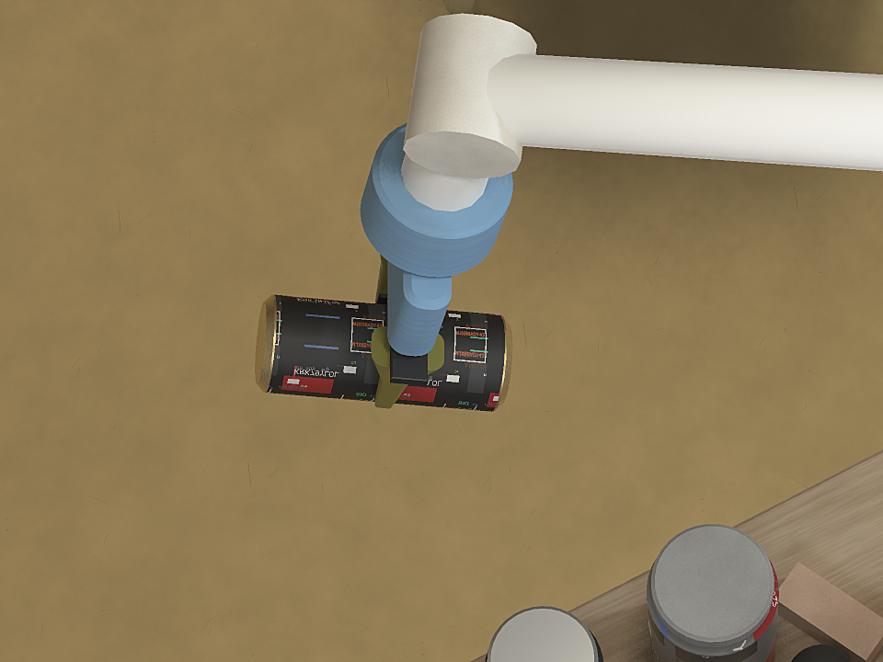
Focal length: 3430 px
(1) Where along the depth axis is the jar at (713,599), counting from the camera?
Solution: About 185 cm
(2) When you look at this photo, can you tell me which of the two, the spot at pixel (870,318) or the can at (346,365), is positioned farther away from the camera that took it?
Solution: The spot at pixel (870,318)
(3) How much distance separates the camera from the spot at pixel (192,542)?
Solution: About 300 cm
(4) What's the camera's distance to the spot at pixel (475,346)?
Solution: About 184 cm
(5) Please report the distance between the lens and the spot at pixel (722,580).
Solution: About 185 cm
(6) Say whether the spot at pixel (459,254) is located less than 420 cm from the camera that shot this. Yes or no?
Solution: Yes
